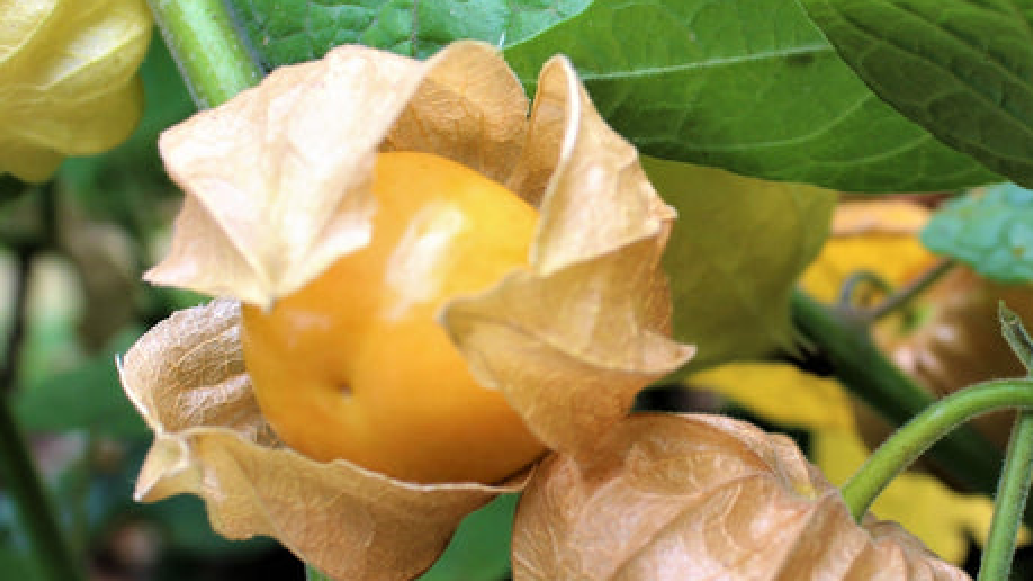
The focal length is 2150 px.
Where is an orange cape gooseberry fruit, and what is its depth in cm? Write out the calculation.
Location: (394, 334)
Opposite edges: (356, 462), (455, 163)
Size in the image = sqrt((455 - 356)**2 + (462 - 163)**2) = 315 px
Actual size ~ 1.8 cm
Distance = focal length * actual size / size in the image = 2150 * 1.8 / 315 = 12.3 cm
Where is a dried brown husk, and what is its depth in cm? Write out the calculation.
Location: (320, 215)
Opposite edges: (140, 476), (622, 138)
Size in the image = sqrt((622 - 140)**2 + (476 - 138)**2) = 589 px
Actual size ~ 3.5 cm
Distance = focal length * actual size / size in the image = 2150 * 3.5 / 589 = 12.8 cm
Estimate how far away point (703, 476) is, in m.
0.131
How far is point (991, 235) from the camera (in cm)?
19.5
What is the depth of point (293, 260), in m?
0.121
